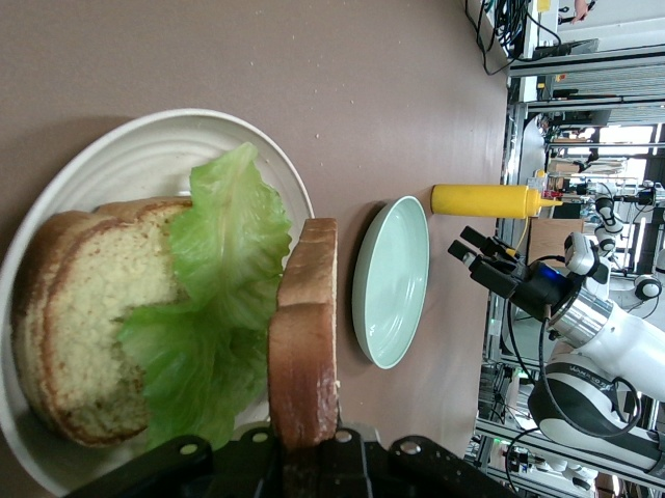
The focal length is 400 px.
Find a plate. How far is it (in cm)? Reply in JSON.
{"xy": [393, 256], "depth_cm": 49.0}
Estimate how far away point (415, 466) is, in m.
0.10
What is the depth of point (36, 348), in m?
0.14
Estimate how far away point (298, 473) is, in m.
0.11
